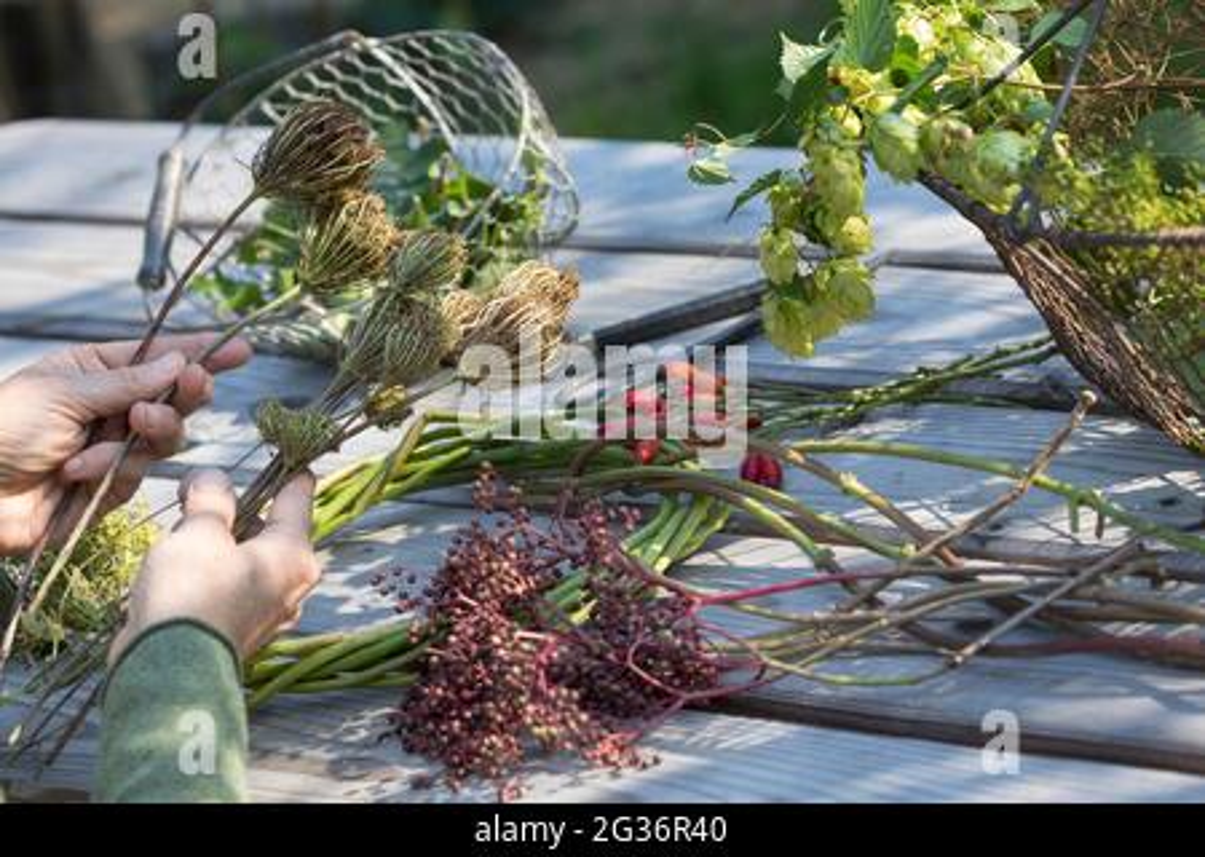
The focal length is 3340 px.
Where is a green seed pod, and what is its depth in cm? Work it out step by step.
Pixel: (317, 153)
Edges: (253, 178), (370, 132)
Apparent size = √((370 − 253)² + (178 − 132)²) = 126 px
Physical size ≈ 6.7 cm
Distance = focal length × physical size / apparent size = 3340 × 6.7 / 126 = 177.6 cm
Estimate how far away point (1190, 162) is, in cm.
170.5
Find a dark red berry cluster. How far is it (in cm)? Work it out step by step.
Pixel: (547, 644)
Edges: (397, 716), (684, 595)
Apparent size = √((684 − 397)² + (716 − 595)²) = 311 px
Physical size ≈ 15.3 cm
Distance = focal length × physical size / apparent size = 3340 × 15.3 / 311 = 164.3 cm
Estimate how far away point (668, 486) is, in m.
1.83
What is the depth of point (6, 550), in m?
1.78
